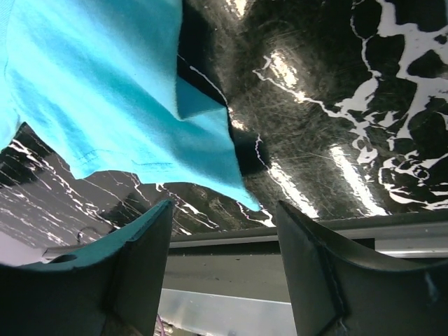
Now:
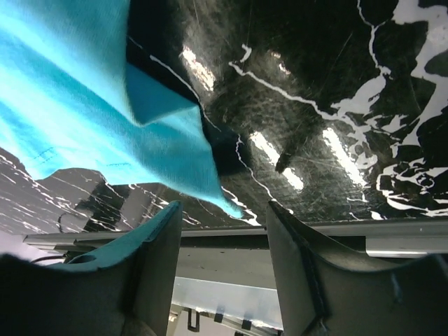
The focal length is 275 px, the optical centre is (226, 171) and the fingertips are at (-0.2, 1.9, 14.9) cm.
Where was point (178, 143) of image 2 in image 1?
[207, 141]
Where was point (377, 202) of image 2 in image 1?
[381, 197]
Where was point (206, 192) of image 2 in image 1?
[229, 183]
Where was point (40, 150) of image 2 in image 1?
[84, 152]
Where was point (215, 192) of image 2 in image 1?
[236, 185]
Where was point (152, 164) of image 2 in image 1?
[184, 157]
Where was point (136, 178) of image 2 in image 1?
[166, 177]
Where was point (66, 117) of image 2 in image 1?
[114, 119]
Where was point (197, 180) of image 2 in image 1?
[221, 173]
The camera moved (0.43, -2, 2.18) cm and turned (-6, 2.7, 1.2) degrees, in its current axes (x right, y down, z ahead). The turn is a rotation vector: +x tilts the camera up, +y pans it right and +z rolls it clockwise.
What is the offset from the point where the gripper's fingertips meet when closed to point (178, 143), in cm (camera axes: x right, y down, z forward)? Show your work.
Match in image 1: (207, 141)
Lens distortion: small
With the camera's turn undone = (207, 141) rotated by (6, -2.7, -1.2) degrees = (193, 112)
Shift in y = 112 - 143 = -31 px
Pixels from centre = 112 - 171 = -59 px
Depth = (focal length * move down - pixels from centre * move ahead) / shift = (275 * (-2) - (-59) * 2.18) / (-31) = (-550 - (-128.62)) / (-31) = -421.38 / (-31) = 13.6 cm
Right of the camera = (x - centre x) * depth / focal length = (178 - 226) * 13.6 / 275 = -2.4 cm
Down from the camera = (y - centre y) * depth / focal length = (143 - 171) * 13.6 / 275 = -1.4 cm
From the fingertips = (right, down, depth) - fingertips = (-2.4, -1.4, 13.6) - (-0.2, 1.9, 14.9) = (-2.2, -3.3, -1.3) cm
Would the fingertips close on that exact spot? no
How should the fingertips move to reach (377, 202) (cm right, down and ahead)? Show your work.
Match in image 1: (381, 197)
Lens distortion: small
With the camera's turn undone = (381, 197) rotated by (6, -2.7, -1.2) degrees = (364, 165)
Shift in y = 165 - 202 = -37 px
Pixels from centre = 165 - 171 = -6 px
Depth = (focal length * move down - pixels from centre * move ahead) / shift = (275 * (-2) - (-6) * 2.18) / (-37) = (-550 - (-13.08)) / (-37) = -536.92 / (-37) = 14.5 cm
Right of the camera = (x - centre x) * depth / focal length = (377 - 226) * 14.5 / 275 = 8.0 cm
Down from the camera = (y - centre y) * depth / focal length = (202 - 171) * 14.5 / 275 = 1.6 cm
From the fingertips = (right, down, depth) - fingertips = (8.0, 1.6, 14.5) - (-0.2, 1.9, 14.9) = (8.2, -0.3, -0.4) cm
Would the fingertips close on that exact spot? no
